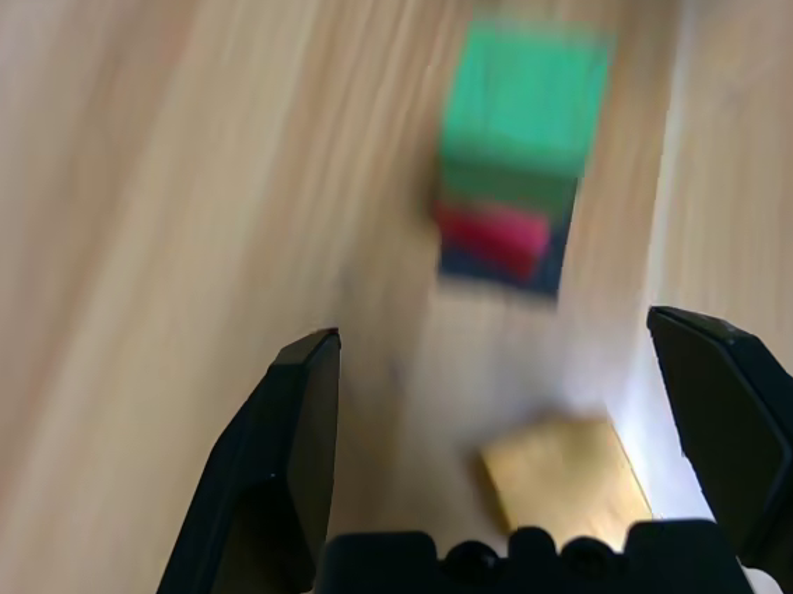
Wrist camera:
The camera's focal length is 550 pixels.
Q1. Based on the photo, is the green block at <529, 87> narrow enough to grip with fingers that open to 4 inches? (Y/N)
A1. Y

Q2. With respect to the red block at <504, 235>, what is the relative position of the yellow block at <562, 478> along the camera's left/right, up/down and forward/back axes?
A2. right by 0.6 inches, down by 3.1 inches, back by 1.1 inches

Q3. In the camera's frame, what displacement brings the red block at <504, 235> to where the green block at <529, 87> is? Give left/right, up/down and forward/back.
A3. right by 0.1 inches, up by 1.5 inches, back by 1.4 inches

